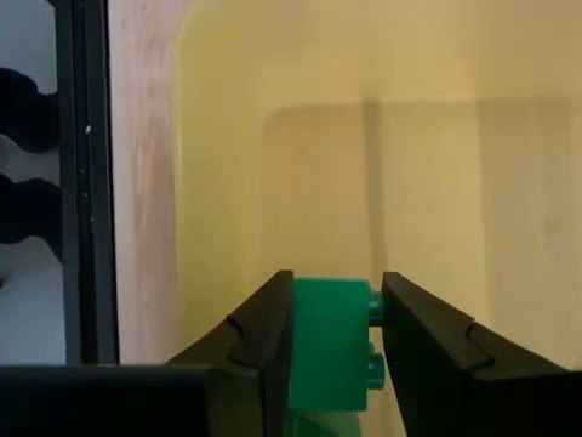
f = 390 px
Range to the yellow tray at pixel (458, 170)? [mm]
It's roughly 148 millimeters from the lens.
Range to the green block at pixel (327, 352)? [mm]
It's roughly 95 millimeters from the lens.
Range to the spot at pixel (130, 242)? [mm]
It's roughly 153 millimeters from the lens.
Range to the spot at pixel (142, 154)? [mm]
It's roughly 153 millimeters from the lens.
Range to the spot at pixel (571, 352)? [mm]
It's roughly 144 millimeters from the lens.
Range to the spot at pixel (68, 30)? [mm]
It's roughly 157 millimeters from the lens.
